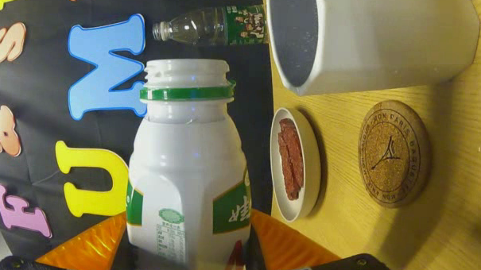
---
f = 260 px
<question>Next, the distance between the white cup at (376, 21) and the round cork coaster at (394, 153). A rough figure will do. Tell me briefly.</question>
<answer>Straight line: 12 cm.</answer>
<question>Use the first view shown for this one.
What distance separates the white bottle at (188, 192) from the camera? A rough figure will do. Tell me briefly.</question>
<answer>9 cm or so.</answer>
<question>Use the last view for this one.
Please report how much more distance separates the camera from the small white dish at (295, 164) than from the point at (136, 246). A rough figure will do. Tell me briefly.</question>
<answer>27 cm more distance.</answer>
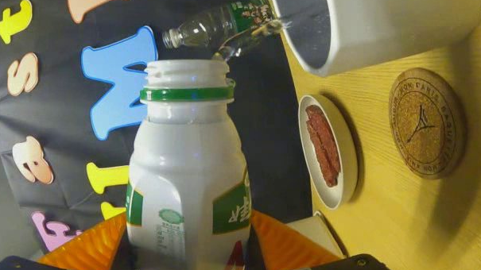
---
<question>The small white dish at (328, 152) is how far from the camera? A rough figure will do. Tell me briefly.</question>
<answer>It's roughly 35 cm from the lens.</answer>
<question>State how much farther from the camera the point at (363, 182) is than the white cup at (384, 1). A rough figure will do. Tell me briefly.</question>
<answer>The point at (363, 182) is 24 cm farther back.</answer>
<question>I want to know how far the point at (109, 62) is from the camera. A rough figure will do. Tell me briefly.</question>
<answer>The camera is 74 cm from the point at (109, 62).</answer>
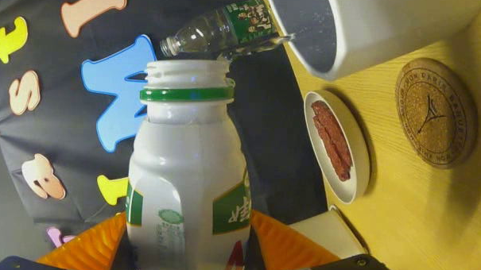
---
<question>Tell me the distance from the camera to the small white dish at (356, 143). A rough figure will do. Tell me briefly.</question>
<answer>Depth: 28 cm.</answer>
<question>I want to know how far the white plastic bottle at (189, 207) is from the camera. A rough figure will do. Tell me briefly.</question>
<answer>The white plastic bottle at (189, 207) sits about 9 cm away.</answer>
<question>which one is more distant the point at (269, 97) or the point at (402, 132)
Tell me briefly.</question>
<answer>Farther: the point at (269, 97)</answer>
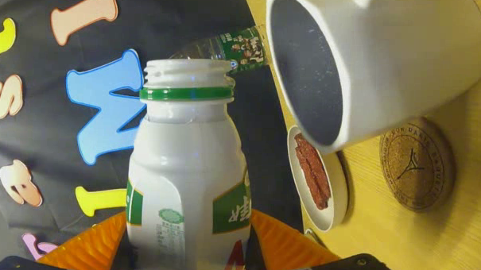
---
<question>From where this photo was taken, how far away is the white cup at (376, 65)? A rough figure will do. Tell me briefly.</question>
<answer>Its depth is about 6 cm.</answer>
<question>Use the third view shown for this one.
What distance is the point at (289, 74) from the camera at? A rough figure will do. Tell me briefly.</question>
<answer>About 71 cm from the camera.</answer>
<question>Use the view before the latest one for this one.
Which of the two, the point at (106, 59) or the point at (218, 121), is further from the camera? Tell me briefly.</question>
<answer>Farther: the point at (106, 59)</answer>
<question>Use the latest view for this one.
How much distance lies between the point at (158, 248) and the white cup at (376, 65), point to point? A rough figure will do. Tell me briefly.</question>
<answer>approx 11 cm</answer>
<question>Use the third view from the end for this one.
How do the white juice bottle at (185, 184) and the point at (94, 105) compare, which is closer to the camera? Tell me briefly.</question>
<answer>The white juice bottle at (185, 184) is nearer the lens.</answer>
